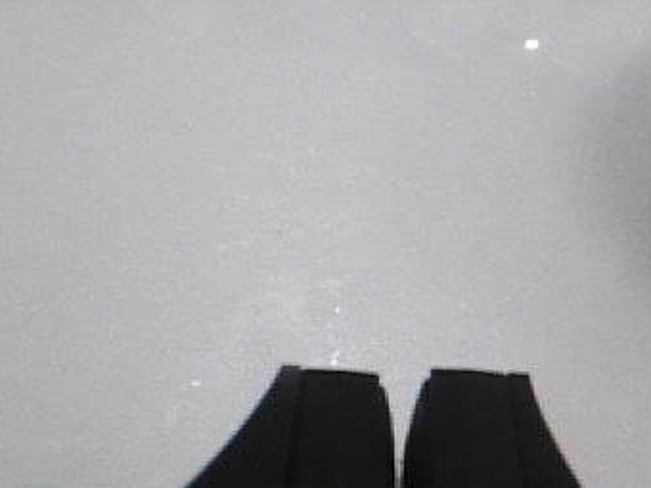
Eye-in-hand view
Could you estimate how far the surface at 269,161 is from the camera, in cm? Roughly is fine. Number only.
47
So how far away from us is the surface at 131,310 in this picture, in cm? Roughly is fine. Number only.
41
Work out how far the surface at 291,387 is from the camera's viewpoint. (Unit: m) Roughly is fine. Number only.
0.11
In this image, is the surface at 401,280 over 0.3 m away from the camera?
Yes.
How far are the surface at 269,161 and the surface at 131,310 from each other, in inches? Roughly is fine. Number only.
4
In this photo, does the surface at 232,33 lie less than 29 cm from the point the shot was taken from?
No.
